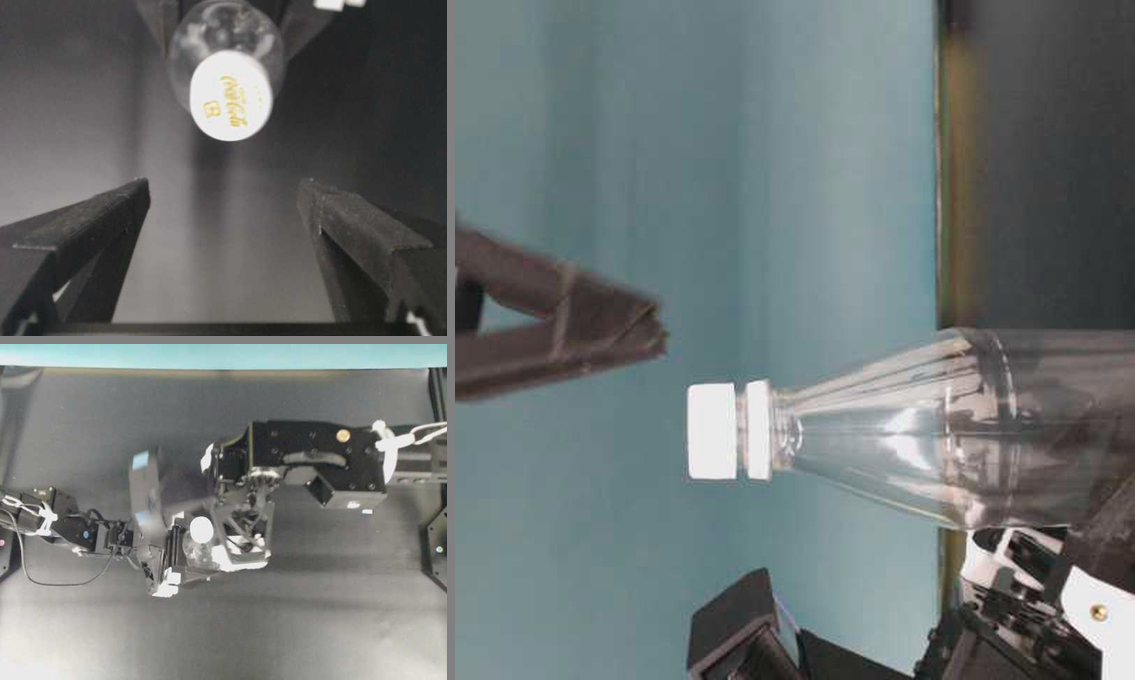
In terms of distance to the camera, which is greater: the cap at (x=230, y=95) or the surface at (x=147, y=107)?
That's the surface at (x=147, y=107).
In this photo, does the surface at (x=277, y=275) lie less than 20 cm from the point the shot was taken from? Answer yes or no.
no
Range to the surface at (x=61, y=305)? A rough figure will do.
The surface at (x=61, y=305) sits about 12 cm away.
